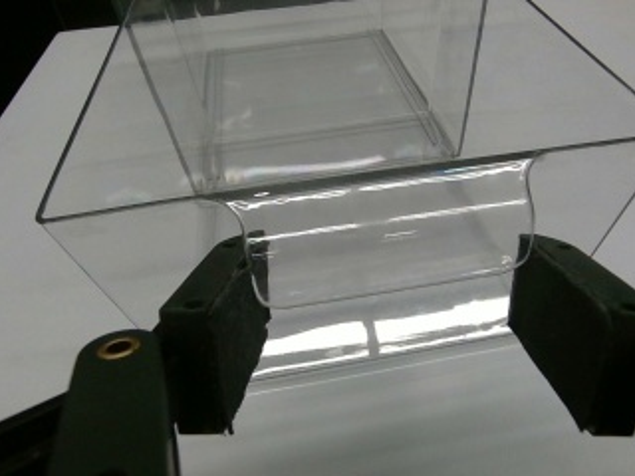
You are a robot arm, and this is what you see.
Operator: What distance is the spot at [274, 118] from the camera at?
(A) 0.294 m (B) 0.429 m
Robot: (A) 0.294 m
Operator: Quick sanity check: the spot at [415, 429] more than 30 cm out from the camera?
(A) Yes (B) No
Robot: (B) No
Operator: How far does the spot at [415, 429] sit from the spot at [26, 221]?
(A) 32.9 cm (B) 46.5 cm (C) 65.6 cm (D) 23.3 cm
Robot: (D) 23.3 cm
